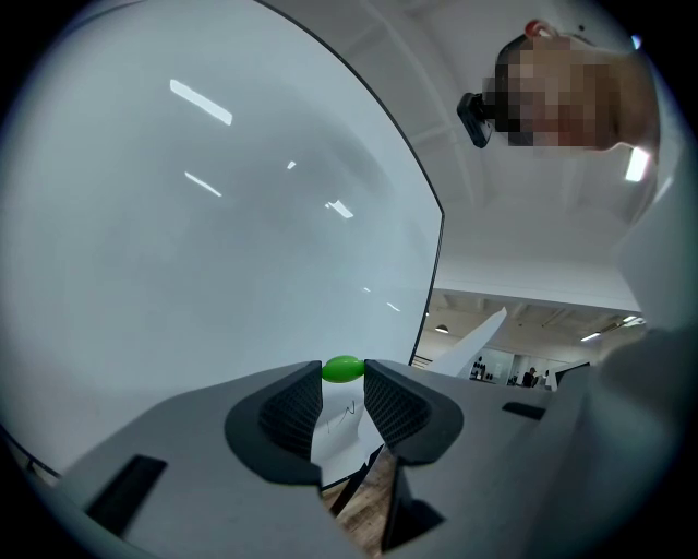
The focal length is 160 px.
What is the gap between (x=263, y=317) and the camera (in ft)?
0.500

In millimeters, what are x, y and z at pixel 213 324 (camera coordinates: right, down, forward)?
(-121, 41, 120)

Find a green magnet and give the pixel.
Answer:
[343,369]

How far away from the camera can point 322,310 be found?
201 millimetres

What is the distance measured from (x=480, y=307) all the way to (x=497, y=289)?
13.230 ft

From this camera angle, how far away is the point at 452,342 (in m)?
5.304

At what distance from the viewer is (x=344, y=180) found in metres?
0.209

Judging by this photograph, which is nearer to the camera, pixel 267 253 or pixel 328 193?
pixel 267 253

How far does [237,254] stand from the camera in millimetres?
133

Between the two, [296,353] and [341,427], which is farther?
[341,427]

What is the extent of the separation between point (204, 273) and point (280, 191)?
109 mm

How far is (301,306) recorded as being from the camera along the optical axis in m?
0.181

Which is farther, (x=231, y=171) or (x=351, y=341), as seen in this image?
(x=351, y=341)

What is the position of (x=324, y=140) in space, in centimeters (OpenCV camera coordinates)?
(-3.3, -18.7, 18.1)

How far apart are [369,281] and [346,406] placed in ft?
0.716

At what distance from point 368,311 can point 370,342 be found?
5.7 centimetres

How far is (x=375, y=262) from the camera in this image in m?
0.266

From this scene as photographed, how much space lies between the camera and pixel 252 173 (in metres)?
0.132
